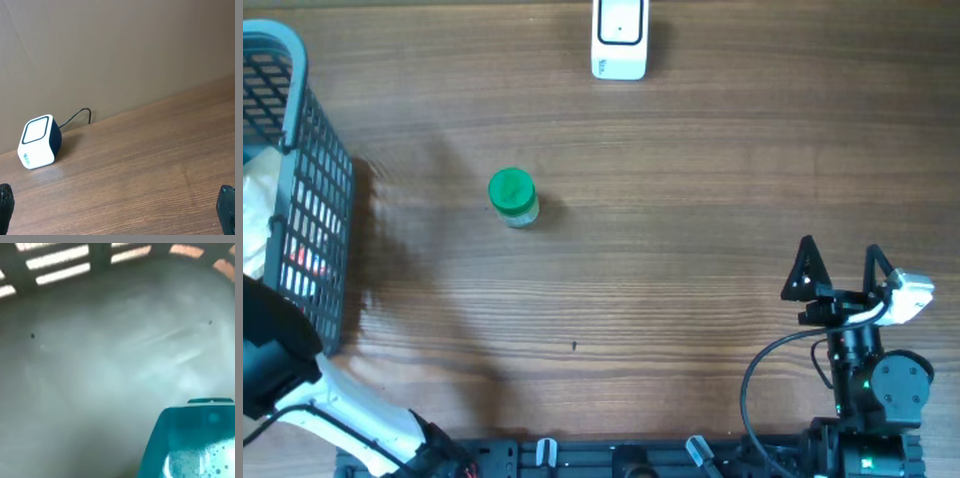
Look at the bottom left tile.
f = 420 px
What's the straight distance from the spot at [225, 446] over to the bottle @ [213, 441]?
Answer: 0.3cm
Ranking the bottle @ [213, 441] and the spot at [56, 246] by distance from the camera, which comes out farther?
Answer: The spot at [56, 246]
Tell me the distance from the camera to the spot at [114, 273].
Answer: 22.9cm
